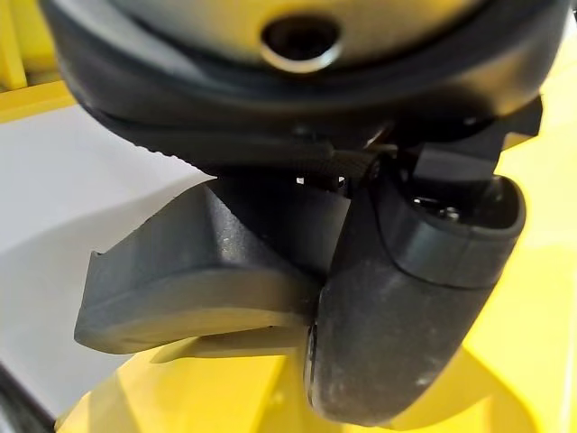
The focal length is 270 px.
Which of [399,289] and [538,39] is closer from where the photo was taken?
[538,39]

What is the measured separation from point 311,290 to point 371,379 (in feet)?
0.098

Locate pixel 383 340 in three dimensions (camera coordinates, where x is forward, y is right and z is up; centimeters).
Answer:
(7.2, 2.2, -2.9)

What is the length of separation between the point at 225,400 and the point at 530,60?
14.0cm

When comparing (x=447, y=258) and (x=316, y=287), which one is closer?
(x=447, y=258)

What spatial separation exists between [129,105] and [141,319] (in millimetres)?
74

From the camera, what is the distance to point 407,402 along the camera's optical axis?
0.267ft

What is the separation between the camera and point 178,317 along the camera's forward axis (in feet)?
0.314

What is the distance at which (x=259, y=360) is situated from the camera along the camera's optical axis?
0.115 metres

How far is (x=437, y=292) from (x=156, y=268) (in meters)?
0.084

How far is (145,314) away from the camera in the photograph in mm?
95

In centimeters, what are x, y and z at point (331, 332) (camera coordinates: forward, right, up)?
(8.0, 0.9, -3.0)

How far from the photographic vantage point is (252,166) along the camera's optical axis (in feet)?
0.261

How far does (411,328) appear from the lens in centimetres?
6.9

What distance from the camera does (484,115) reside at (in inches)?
2.18

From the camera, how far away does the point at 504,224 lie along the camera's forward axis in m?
0.058

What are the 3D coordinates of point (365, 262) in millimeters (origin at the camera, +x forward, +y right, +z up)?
(69, 16, -8)

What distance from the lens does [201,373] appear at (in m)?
0.123

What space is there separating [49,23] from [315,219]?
7.2cm

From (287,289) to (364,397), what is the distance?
0.040 m
